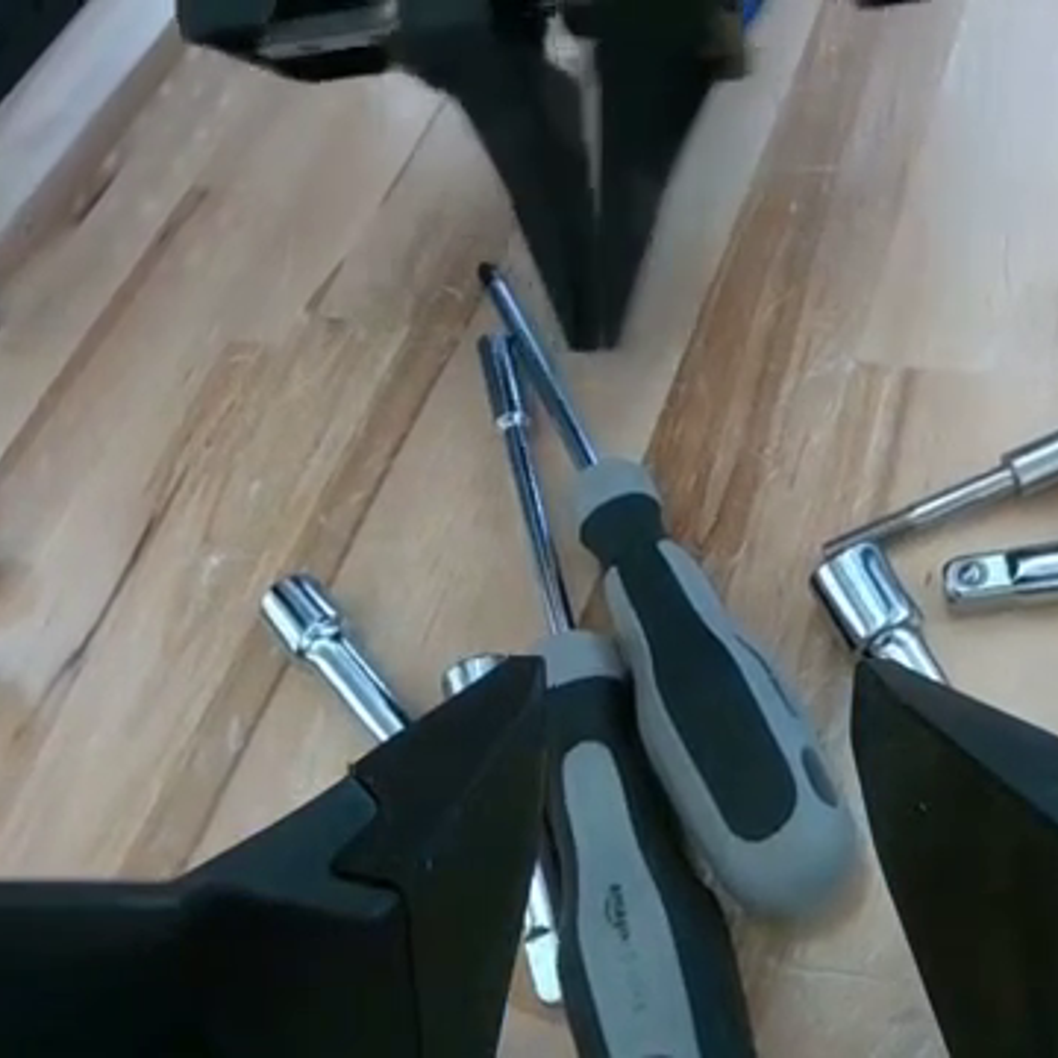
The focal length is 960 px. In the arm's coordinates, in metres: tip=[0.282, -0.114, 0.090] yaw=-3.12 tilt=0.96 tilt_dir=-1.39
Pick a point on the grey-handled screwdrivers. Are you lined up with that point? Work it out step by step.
Grey-handled screwdrivers: at (674, 733)
Where the gripper would land if it went straight down: (753, 848)
Gap right in the picture: about -0.013 m
Gap up in the picture: about 0.023 m
Picture right, in the arm's axes = (cos(yaw), sin(yaw)) = (cos(-3.12), sin(-3.12)) = (-1.000, -0.022)
Picture up, in the arm's axes = (-sin(yaw), cos(yaw)) = (0.022, -1.000)
Move = gap right * picture right + gap up * picture up = -0.013 * (-1.000, -0.022) + 0.023 * (0.022, -1.000) = (0.014, -0.023) m
Goal = tip + move = (0.282, -0.114) + (0.014, -0.023) = (0.296, -0.137) m
Distance to move = sqrt(0.014^2 + (-0.023)^2) = 0.027 m
Lined up (within 0.02 m)? 0.027 >= 0.02, so no
